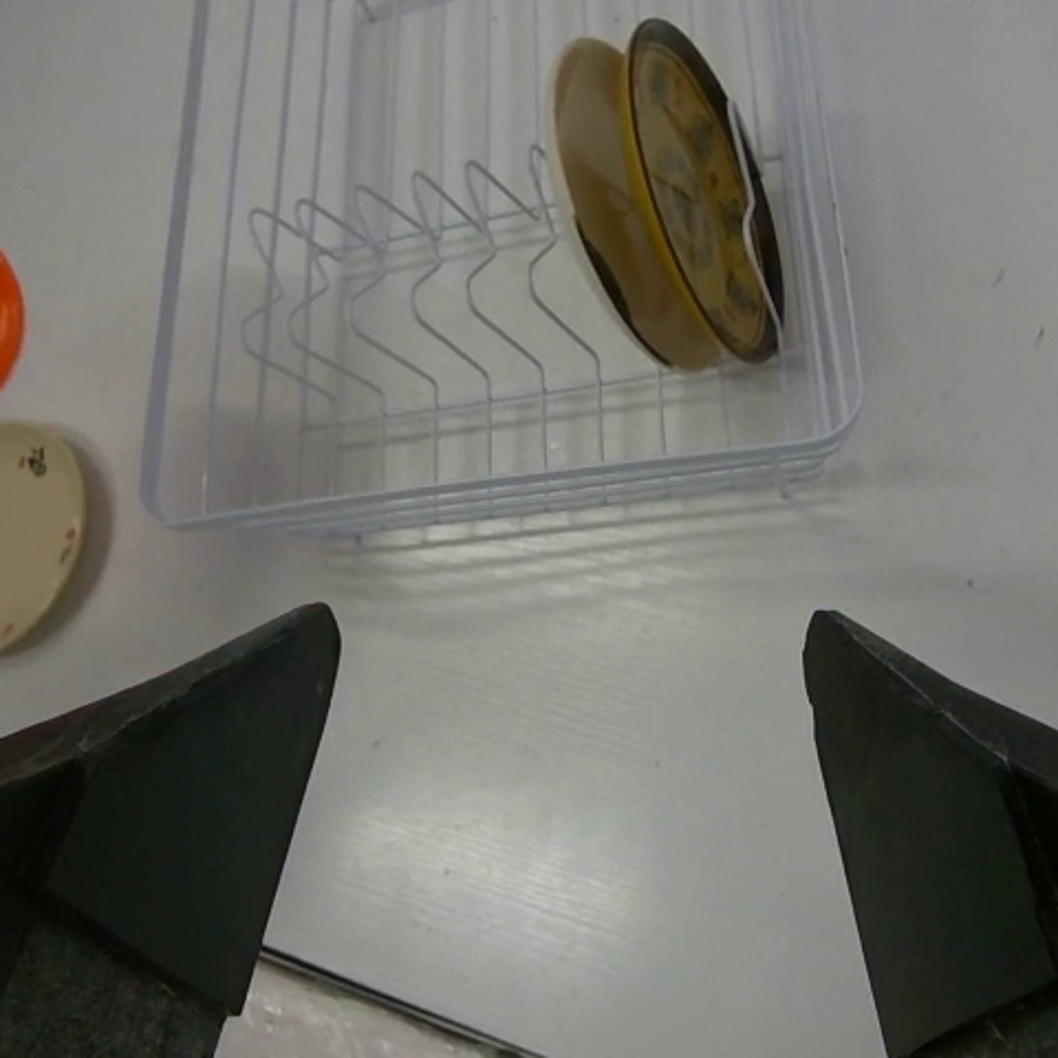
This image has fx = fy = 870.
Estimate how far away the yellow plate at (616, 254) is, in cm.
34.1
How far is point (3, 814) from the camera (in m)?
0.068
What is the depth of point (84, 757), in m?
0.081
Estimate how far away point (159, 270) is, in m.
0.558
